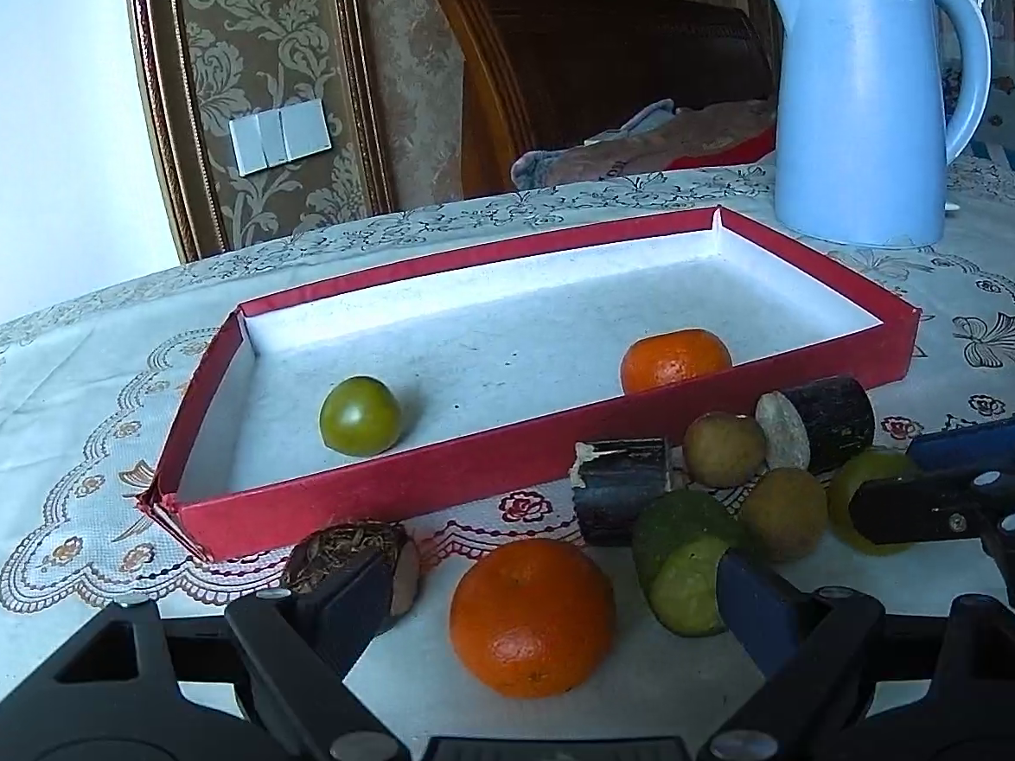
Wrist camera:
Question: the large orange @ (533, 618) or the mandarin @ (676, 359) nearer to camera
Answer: The nearer one is the large orange.

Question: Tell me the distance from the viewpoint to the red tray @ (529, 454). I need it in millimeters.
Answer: Depth: 226 millimeters.

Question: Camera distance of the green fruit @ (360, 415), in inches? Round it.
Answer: Its depth is about 10 inches.

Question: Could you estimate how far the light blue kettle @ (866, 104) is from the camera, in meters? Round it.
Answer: Somewhere near 0.40 meters.

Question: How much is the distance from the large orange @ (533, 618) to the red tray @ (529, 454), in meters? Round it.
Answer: Around 0.08 meters, point to point.

